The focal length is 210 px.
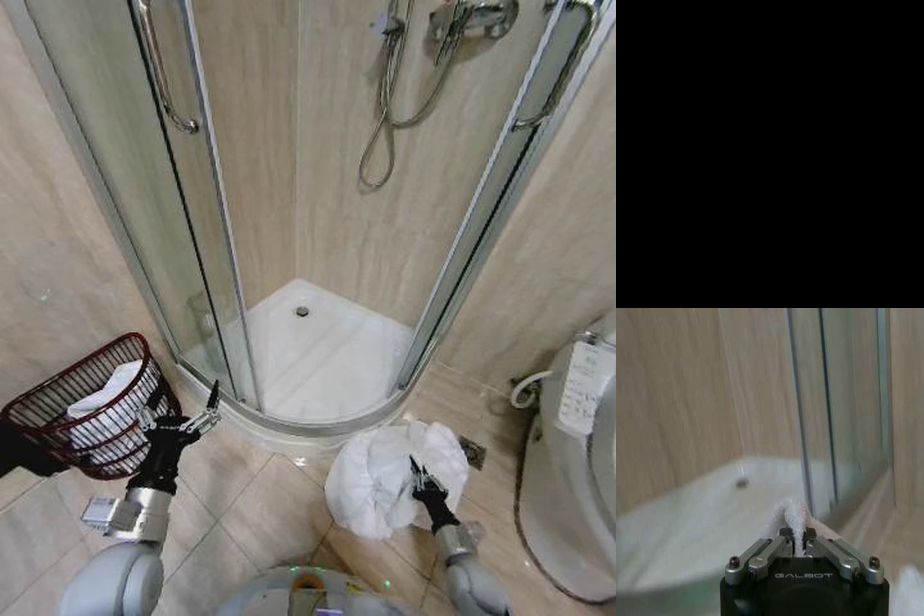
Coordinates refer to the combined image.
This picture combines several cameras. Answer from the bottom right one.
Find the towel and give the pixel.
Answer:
(793, 516)

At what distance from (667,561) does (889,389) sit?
0.800 metres

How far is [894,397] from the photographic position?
65.3 cm

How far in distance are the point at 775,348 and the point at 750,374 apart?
188mm

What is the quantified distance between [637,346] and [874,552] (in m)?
1.076

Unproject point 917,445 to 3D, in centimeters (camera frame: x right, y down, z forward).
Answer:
(47.3, -4.1, 63.4)

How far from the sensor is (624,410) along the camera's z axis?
888 millimetres

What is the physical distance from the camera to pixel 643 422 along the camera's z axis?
93.6 cm

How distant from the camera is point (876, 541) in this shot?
2.023 feet

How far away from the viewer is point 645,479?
3.106 feet

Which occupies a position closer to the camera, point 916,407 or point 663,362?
point 916,407

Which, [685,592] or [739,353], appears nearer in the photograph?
[685,592]

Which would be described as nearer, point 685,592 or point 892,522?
point 685,592

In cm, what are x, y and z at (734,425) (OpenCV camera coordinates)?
(-20.4, -15.8, 123.6)

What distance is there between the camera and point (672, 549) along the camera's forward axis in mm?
692

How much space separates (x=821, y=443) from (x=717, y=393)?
0.855 m

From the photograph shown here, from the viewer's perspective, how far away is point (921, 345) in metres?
0.577

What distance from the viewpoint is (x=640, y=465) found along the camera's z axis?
93.1 centimetres
